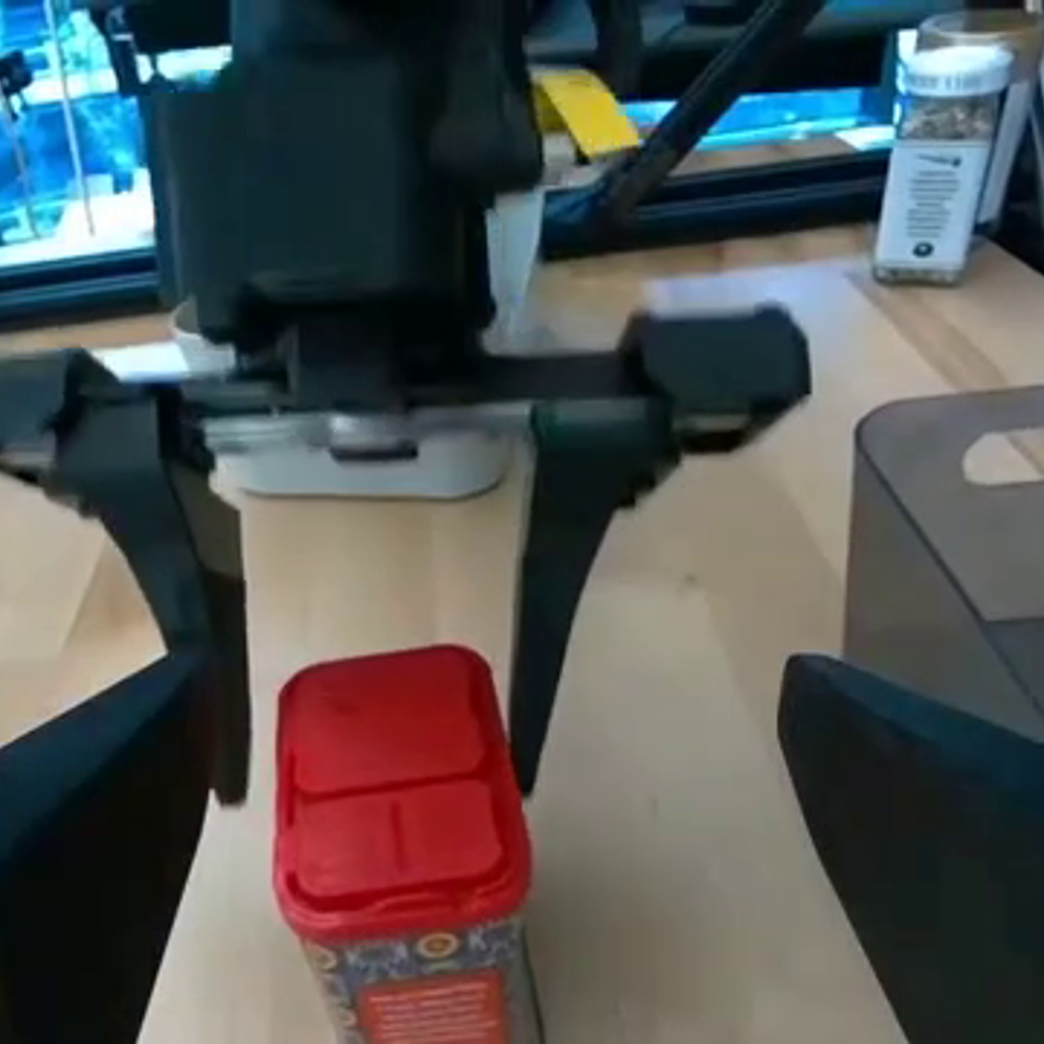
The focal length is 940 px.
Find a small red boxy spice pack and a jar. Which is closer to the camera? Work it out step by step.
Small red boxy spice pack: pixel (404, 842), depth ~ 17.3 cm
Jar: pixel (952, 76), depth ~ 43.7 cm
Comparison: 17.3 < 43.7
Answer: small red boxy spice pack
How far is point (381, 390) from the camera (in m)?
0.190
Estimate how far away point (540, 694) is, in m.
0.194
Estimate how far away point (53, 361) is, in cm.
19.2
